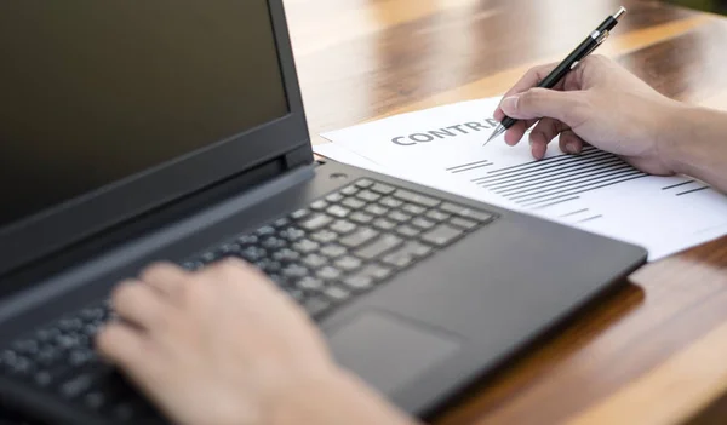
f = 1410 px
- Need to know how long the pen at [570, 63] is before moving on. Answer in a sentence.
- That's around 14.6 centimeters.
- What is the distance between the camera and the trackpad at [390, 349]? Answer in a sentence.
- It's 76.0 centimeters away.
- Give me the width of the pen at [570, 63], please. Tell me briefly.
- 1.0 centimeters or so.
